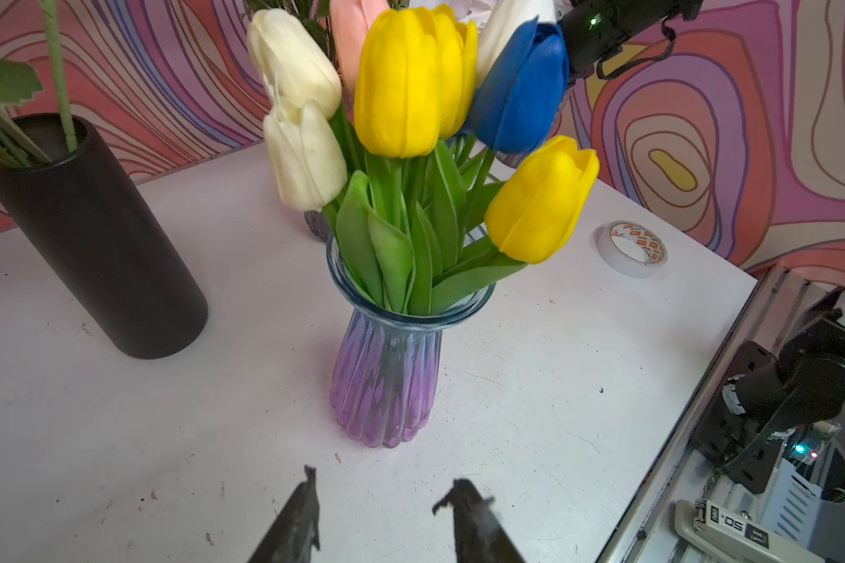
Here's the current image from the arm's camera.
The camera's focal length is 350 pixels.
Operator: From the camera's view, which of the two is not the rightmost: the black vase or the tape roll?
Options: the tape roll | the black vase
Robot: the black vase
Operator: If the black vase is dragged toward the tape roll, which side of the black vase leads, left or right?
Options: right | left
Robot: right
